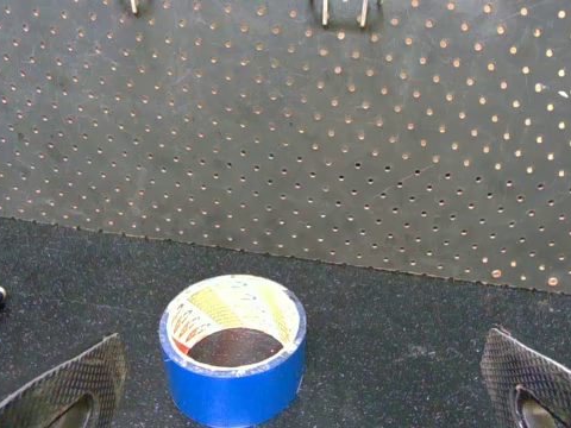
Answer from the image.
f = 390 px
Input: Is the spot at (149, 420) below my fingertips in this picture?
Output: Yes
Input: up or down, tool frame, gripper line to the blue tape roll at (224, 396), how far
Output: Down by 0.116 meters
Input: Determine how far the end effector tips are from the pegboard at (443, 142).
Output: 0.268 meters
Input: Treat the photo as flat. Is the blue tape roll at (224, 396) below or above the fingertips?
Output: Below
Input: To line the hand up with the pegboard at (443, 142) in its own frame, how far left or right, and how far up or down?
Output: Right by 0.110 meters, then down by 0.024 meters
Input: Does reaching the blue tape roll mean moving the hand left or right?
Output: Left
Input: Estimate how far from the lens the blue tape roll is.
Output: 0.216 meters
